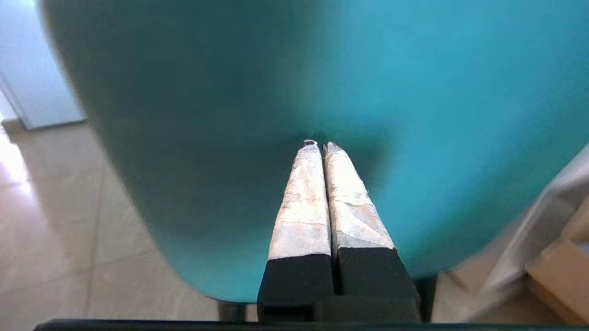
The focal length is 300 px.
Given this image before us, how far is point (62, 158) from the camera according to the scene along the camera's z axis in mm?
1406

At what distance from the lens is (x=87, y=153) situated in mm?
1441

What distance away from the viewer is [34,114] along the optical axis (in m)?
1.59

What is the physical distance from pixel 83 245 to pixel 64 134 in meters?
0.89

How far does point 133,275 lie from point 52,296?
8.57 inches

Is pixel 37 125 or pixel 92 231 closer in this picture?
pixel 92 231

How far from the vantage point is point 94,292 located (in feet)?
2.86

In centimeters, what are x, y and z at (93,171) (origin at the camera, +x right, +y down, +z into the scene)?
(-92.0, 1.0, 133.3)

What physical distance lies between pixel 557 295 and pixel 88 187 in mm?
1634

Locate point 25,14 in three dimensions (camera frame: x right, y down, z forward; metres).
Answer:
(-1.248, -0.710, 1.354)

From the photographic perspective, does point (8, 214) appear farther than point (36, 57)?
No

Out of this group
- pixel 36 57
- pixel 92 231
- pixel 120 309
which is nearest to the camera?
pixel 120 309

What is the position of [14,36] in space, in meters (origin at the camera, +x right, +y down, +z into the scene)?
(-1.329, -0.624, 1.381)

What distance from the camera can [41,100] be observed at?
1.57 metres

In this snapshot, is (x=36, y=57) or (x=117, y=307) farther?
(x=36, y=57)

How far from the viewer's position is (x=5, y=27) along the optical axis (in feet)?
4.43

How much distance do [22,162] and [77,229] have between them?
61.9cm

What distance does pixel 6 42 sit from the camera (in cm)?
138.5

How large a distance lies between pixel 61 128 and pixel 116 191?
75.0 cm

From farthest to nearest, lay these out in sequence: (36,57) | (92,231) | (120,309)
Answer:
(36,57) → (92,231) → (120,309)

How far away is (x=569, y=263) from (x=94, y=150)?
6.124ft

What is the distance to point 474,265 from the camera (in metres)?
0.76

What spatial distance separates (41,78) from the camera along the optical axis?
1.52 meters
